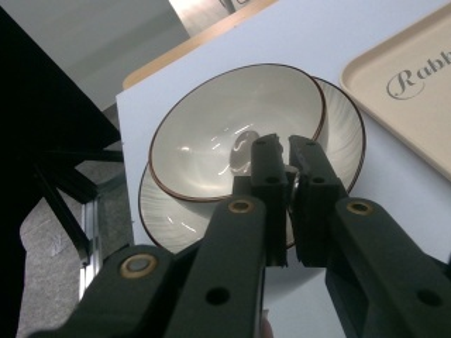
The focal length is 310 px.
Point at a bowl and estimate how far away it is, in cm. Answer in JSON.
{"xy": [262, 99], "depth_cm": 22.4}
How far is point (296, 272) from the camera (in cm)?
19.5
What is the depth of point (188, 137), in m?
0.22
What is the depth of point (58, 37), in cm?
144.3
